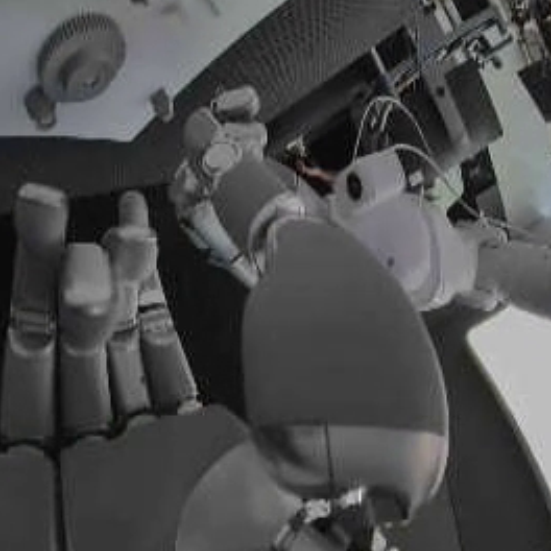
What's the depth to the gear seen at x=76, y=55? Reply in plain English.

113 millimeters from the camera.

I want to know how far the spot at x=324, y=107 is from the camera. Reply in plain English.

Looks like 1359 millimeters.

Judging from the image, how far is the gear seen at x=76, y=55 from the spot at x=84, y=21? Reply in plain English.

Around 17 millimeters.

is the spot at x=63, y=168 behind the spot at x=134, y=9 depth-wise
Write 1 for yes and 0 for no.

1

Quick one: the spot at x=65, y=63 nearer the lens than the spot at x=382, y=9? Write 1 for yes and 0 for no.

1

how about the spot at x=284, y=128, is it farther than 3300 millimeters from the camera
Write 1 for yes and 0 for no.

0

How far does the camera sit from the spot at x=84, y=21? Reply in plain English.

About 106 millimeters from the camera.

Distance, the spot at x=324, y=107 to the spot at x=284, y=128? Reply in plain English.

They're about 227 millimeters apart.

